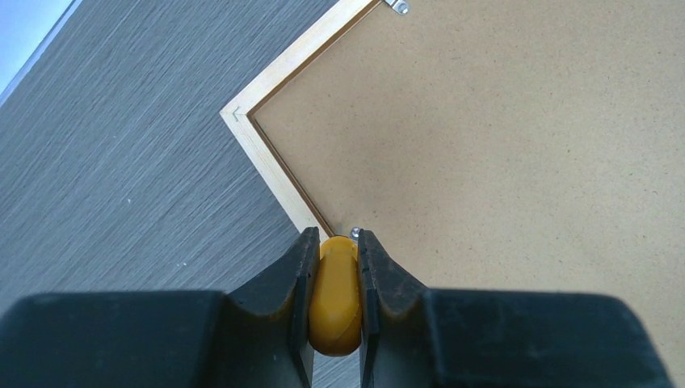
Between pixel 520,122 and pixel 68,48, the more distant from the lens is pixel 68,48.
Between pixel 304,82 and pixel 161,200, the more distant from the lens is pixel 161,200.
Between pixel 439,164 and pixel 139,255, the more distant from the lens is pixel 139,255.
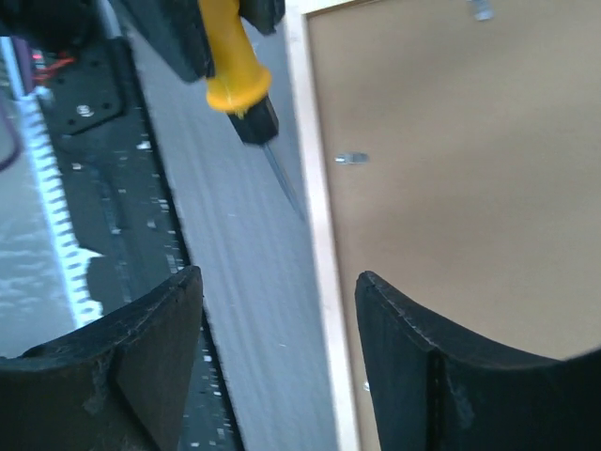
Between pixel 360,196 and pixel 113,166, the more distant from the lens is pixel 113,166.
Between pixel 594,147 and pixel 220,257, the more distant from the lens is pixel 220,257.
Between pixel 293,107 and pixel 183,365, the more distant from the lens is pixel 293,107.
